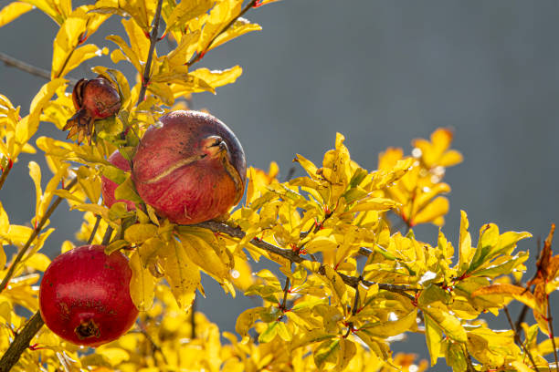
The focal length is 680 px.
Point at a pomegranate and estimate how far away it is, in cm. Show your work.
Location: (190, 168)
Opposite edges: (143, 136), (238, 201)
Span in the image = √((238 − 143)² + (201 − 136)²) = 115 px
Physical span ≈ 7.9 cm
Depth = focal length × physical span ÷ span in the image = 680 × 7.9 ÷ 115 = 46.7 cm
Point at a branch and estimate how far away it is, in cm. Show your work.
Location: (299, 259)
Opposite edges: (195, 224), (412, 297)
Span in the image = √((412 − 195)² + (297 − 224)²) = 229 px
Physical span ≈ 16.8 cm
Depth = focal length × physical span ÷ span in the image = 680 × 16.8 ÷ 229 = 49.9 cm
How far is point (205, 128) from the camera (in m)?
0.480
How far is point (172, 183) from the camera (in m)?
0.467
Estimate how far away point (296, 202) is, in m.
0.523
